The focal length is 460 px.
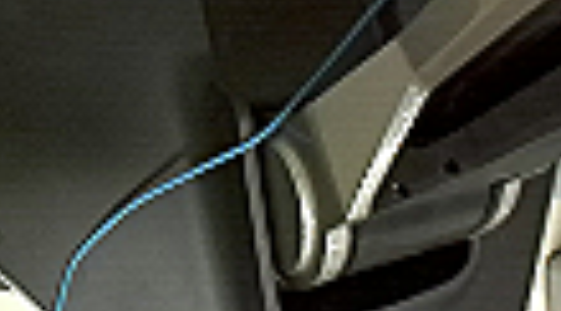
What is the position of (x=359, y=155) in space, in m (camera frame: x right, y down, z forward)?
(0.048, 0.000, 0.294)

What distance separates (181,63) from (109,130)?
74 mm

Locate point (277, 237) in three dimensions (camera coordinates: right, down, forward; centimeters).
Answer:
(-0.2, 5.8, 32.9)

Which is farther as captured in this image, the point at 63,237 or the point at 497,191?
the point at 497,191

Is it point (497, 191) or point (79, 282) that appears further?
point (497, 191)

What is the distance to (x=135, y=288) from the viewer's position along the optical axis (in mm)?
320

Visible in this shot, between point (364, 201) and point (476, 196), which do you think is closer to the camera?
point (364, 201)

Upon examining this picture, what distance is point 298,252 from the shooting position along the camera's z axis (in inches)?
12.32

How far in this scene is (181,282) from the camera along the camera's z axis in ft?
1.094

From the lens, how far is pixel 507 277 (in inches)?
18.65

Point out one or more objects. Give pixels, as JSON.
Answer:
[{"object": "thin blue cable", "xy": [170, 186]}]

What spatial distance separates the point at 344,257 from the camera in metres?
0.311

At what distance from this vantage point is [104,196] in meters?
0.318

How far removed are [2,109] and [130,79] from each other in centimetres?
9.0

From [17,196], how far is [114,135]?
7.8 centimetres

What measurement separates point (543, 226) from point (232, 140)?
0.355 metres

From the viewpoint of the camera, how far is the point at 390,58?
0.883 feet

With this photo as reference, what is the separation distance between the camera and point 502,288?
1.541ft
